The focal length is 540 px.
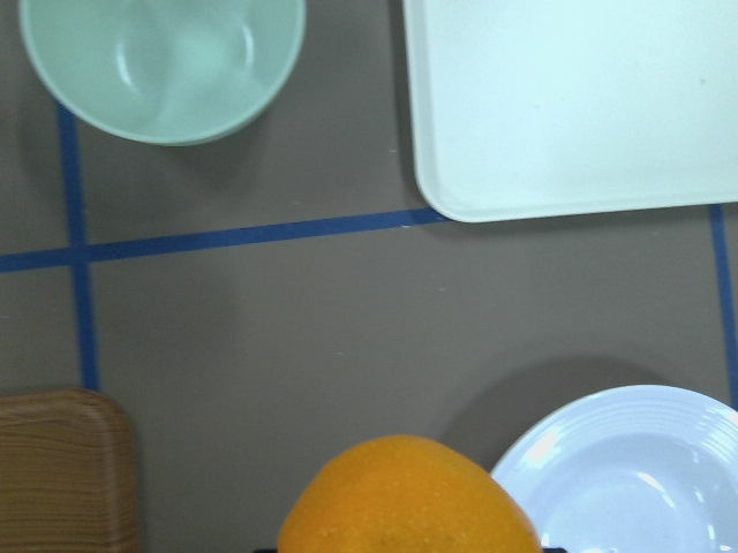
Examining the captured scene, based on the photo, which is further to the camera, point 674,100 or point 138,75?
point 674,100

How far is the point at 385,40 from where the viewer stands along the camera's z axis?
33.5 cm

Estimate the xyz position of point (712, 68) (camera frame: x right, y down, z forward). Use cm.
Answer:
(23.1, -14.1, 35.8)

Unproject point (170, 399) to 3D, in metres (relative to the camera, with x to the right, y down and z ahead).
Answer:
(-0.117, 0.071, 0.315)

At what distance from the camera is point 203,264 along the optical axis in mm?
319

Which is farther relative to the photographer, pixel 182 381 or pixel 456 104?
pixel 456 104

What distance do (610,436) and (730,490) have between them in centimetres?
8.8

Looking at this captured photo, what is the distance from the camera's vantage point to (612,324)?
34.6cm

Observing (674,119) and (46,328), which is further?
(674,119)

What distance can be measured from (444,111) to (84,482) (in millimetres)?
302

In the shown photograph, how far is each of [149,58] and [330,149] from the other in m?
0.116

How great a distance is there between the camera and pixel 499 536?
137 mm

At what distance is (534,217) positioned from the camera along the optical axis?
13.46 inches

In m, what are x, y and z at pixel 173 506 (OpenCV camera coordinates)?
(-0.114, 0.133, 0.313)

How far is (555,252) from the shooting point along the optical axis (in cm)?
34.3

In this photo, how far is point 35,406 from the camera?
11.64 inches

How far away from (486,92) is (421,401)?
199mm

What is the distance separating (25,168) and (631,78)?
0.380 metres

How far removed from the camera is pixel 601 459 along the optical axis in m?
0.324

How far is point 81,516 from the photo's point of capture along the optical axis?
29.5cm

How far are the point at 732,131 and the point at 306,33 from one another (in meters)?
0.289
